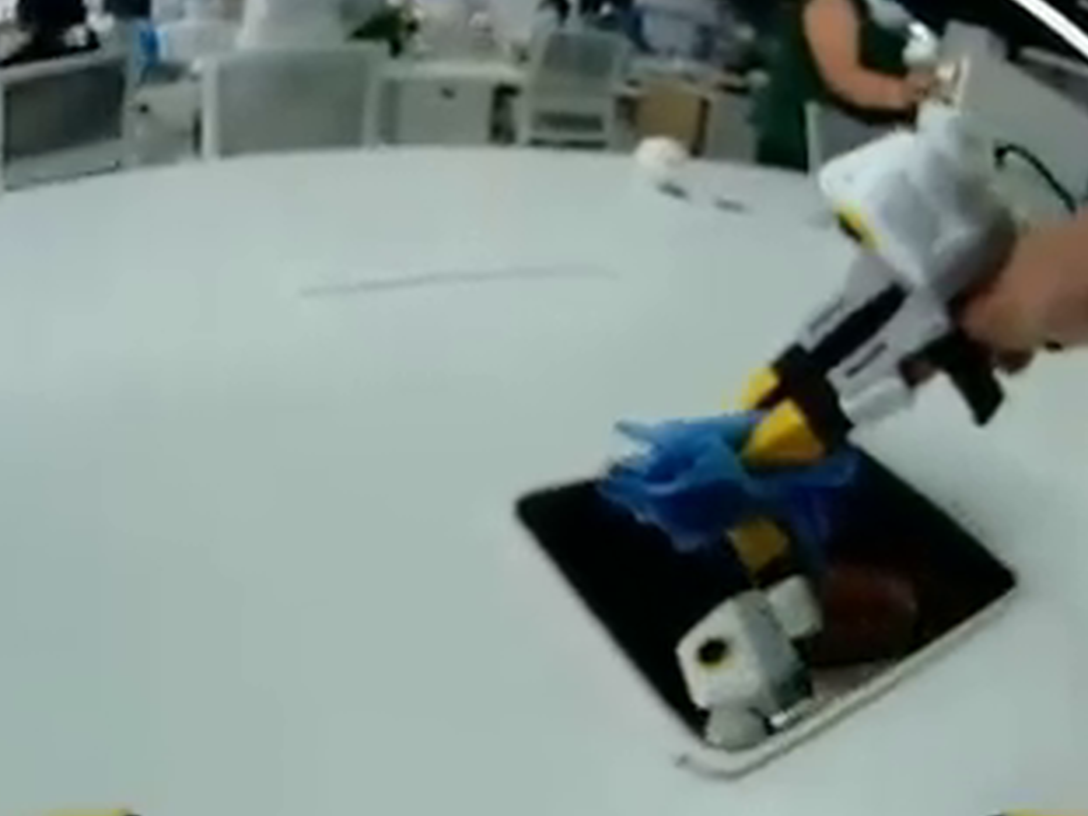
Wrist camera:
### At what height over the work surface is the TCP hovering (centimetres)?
9.5 centimetres.

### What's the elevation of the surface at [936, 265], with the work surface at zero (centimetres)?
14.5 centimetres.

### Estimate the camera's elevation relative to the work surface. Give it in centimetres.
20.8 centimetres.

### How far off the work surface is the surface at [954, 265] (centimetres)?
14.8 centimetres.

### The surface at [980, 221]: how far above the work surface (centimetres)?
17.0 centimetres.

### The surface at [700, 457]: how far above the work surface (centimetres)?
2.7 centimetres.

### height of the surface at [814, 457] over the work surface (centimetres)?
3.3 centimetres.

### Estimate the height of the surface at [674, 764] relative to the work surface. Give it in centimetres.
0.0 centimetres.

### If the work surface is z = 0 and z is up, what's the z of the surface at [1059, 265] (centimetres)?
16.5 centimetres.

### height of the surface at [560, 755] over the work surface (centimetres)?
0.0 centimetres.

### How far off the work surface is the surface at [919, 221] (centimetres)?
16.1 centimetres.

